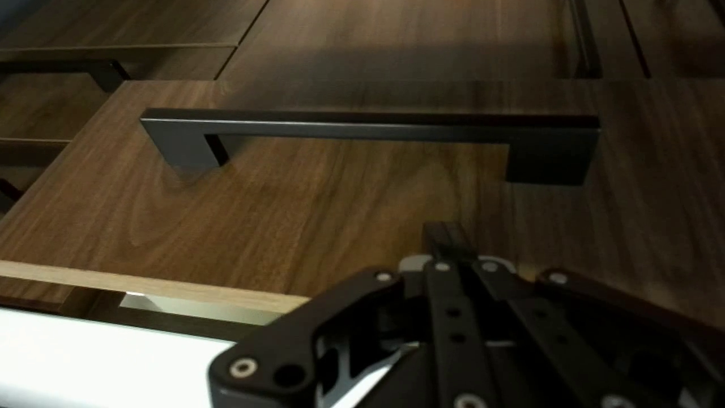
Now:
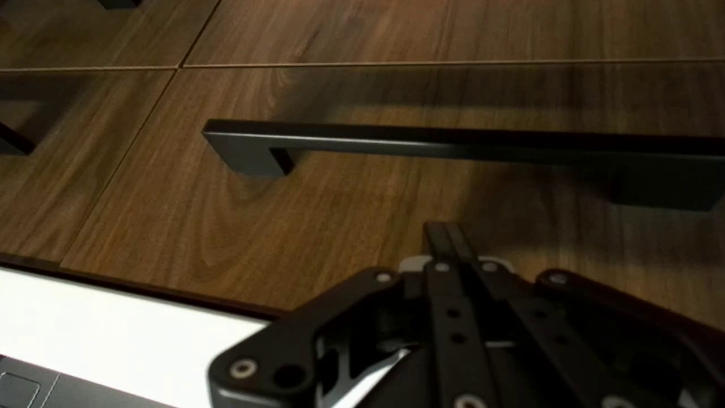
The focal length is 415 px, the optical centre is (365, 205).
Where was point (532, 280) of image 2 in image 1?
on the gripper
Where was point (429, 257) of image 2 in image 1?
on the gripper
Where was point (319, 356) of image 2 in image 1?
on the gripper
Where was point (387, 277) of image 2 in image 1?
on the gripper
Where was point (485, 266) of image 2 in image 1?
on the gripper
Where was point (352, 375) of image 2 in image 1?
on the gripper
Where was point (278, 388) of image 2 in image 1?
on the gripper
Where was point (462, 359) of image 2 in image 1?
on the gripper
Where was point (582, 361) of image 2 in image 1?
on the gripper
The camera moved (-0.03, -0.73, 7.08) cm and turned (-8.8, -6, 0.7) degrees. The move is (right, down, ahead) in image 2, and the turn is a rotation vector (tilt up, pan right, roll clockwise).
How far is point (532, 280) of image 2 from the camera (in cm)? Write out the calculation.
In image 1: it moves with the camera, so can't triangulate
Depth by eye ≈ 16.3 cm
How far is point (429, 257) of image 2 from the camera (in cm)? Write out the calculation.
In image 1: it moves with the camera, so can't triangulate
Depth by eye ≈ 14.4 cm
